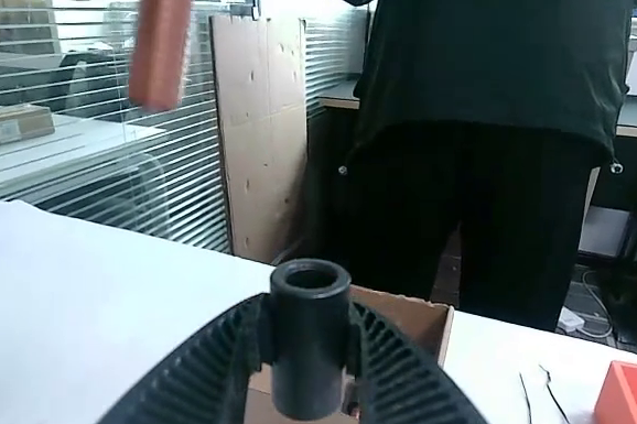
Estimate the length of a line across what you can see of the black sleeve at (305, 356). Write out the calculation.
True size ≈ 4.6 cm
Opposite edges: (305, 259), (305, 421)
Size in pixels = 421 - 259 = 162 px
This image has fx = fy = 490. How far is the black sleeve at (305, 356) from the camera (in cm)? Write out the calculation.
Depth = focal length * true size / size in pixels = 490 * 4.6 / 162 = 13.9 cm
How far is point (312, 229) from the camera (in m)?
1.673
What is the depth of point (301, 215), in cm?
157.4
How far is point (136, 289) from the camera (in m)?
0.524
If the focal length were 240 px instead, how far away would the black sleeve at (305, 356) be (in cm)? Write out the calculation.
Depth = focal length * true size / size in pixels = 240 * 4.6 / 162 = 6.8 cm
